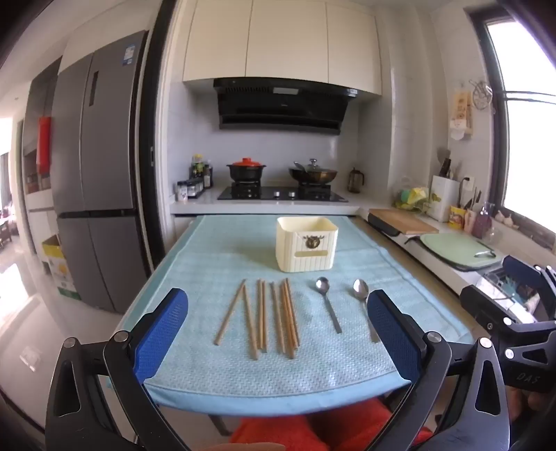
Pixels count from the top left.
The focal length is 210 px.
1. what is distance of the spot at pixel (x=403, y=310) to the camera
0.430 metres
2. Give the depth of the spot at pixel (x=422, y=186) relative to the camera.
1.040 metres
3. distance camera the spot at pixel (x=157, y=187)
0.928 metres
